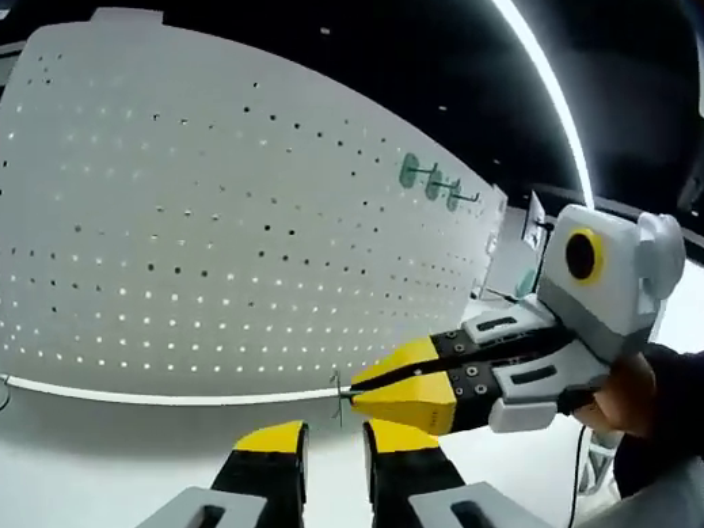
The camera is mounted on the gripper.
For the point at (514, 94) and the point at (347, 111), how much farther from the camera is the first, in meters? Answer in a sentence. Depth-wise, the point at (514, 94) exceeds the point at (347, 111) by 2.02 metres.
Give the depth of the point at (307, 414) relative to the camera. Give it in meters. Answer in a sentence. The depth of the point at (307, 414) is 0.31 metres.
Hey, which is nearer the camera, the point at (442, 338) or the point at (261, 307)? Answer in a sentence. Between the point at (442, 338) and the point at (261, 307), the one that comes first in depth is the point at (442, 338).
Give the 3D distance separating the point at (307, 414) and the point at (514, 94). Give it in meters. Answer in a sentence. The actual distance between the point at (307, 414) and the point at (514, 94) is close to 3.34 metres.
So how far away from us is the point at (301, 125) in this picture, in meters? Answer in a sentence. Measured from the camera, the point at (301, 125) is 0.25 metres away.
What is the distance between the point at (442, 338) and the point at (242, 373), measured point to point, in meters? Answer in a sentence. The segment joining the point at (442, 338) and the point at (242, 373) has a length of 0.23 metres.
